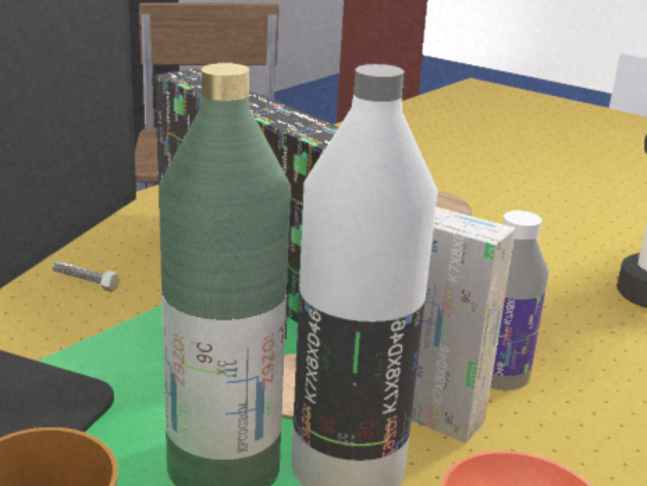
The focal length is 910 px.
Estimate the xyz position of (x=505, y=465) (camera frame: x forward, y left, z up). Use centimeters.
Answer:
(69.1, -13.5, -16.6)

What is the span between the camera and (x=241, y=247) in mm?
575

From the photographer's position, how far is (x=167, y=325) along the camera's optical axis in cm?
62.0

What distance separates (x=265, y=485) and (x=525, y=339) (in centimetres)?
26.8

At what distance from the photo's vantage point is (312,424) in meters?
0.66

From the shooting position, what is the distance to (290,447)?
0.72 meters

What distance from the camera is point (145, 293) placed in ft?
3.10

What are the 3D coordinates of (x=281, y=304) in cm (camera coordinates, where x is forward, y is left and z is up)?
(62.2, 2.9, -4.2)

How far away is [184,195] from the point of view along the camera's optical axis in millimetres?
568

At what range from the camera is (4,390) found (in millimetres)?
752

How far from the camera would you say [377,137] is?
0.57 m

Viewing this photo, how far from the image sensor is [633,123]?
1.56m

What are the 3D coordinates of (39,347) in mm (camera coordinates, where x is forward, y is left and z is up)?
(837, 268, -99)
